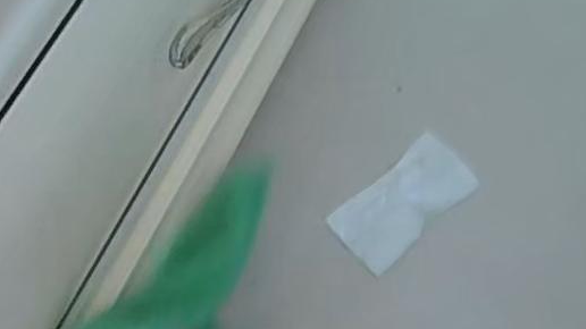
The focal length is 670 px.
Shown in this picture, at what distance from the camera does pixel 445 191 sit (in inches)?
21.90

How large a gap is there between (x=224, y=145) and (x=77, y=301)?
0.15 m

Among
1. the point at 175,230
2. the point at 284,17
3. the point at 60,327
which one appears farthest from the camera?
the point at 284,17

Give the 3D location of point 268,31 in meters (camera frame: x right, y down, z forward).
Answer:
(-0.018, -0.101, 0.504)

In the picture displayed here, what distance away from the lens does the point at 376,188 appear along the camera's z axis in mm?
559

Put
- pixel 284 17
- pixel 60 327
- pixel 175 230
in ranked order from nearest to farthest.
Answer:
pixel 60 327, pixel 175 230, pixel 284 17

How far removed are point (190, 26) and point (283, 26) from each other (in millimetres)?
162

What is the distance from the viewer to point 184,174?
0.46 m

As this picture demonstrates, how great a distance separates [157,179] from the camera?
0.44 meters

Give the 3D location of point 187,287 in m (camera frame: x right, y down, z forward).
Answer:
(-0.067, 0.079, 0.426)

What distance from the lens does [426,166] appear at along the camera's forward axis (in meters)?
0.56

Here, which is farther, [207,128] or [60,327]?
[207,128]

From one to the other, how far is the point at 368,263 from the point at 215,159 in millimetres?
154

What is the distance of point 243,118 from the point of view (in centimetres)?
50.5

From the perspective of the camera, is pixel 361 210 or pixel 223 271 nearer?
pixel 223 271

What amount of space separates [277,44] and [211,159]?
10.7 cm

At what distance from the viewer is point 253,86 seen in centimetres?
50.7

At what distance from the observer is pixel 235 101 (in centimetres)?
49.4

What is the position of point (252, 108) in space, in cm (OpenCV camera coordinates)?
(-3.1, -4.3, 51.1)

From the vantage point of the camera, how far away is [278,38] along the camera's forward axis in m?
0.52

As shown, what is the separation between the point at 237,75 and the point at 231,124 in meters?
0.04

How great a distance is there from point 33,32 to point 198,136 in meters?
0.22

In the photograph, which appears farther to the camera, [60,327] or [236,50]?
[236,50]
